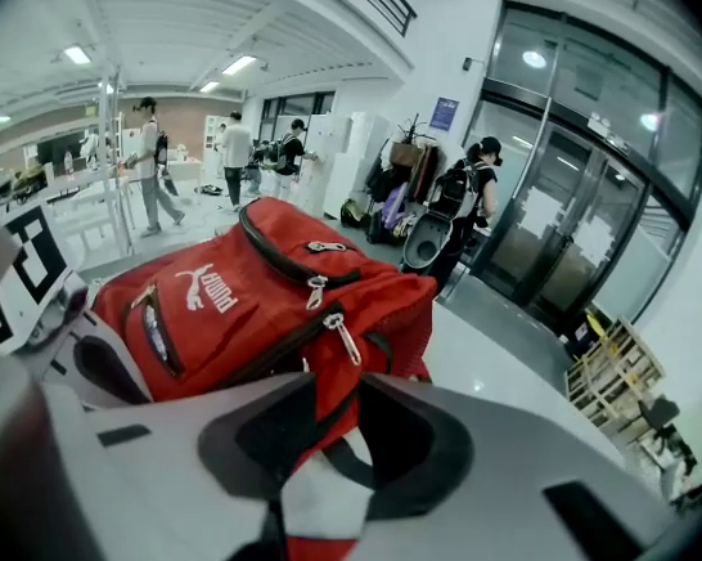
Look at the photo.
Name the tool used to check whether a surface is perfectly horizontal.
A spirit level
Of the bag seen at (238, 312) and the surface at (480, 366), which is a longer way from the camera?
the surface at (480, 366)
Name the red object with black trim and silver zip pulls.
It is a Puma backpack.
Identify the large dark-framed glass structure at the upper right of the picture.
A set of glass doors
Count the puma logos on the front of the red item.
There is one puma logo on it.
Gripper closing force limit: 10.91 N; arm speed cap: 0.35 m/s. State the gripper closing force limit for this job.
10.91 N
